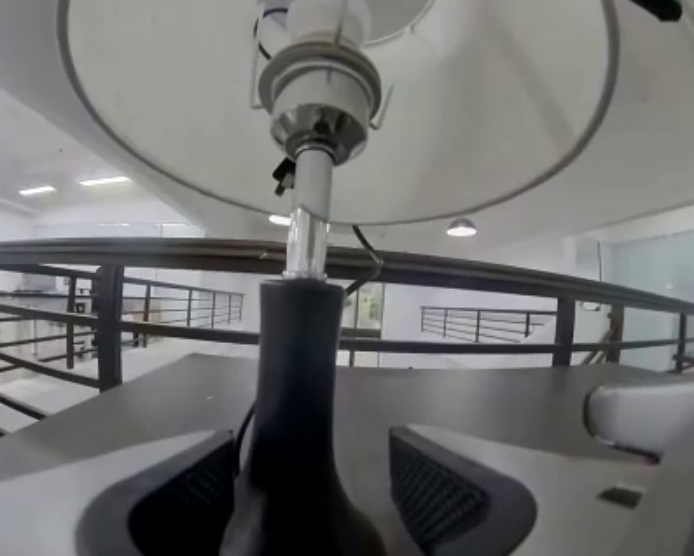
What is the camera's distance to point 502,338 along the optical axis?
492.9cm

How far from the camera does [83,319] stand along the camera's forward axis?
1.642ft

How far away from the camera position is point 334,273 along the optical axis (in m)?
0.600

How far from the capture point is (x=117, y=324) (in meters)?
0.545

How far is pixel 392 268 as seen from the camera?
1.992 ft

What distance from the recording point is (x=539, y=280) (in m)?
0.699

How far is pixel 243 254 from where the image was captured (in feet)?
1.861
